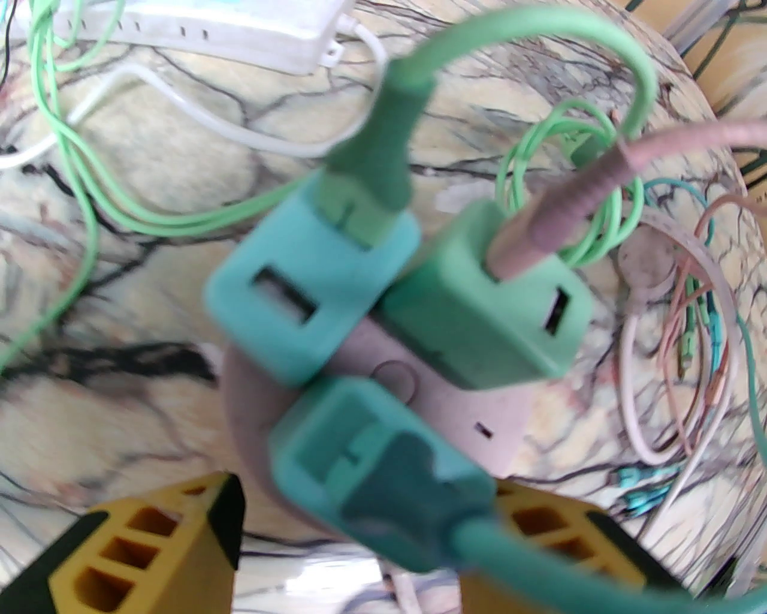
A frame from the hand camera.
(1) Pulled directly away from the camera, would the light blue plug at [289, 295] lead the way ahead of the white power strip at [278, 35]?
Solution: no
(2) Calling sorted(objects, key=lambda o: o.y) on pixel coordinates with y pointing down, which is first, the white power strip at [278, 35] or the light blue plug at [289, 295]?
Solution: the white power strip
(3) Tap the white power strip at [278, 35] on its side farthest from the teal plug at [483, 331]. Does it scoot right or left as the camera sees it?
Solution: right
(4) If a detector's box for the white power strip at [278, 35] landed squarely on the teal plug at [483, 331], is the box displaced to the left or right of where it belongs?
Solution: right
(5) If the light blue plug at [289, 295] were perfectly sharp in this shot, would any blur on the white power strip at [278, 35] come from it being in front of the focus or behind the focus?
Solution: behind the focus
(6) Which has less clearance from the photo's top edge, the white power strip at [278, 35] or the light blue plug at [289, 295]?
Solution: the white power strip
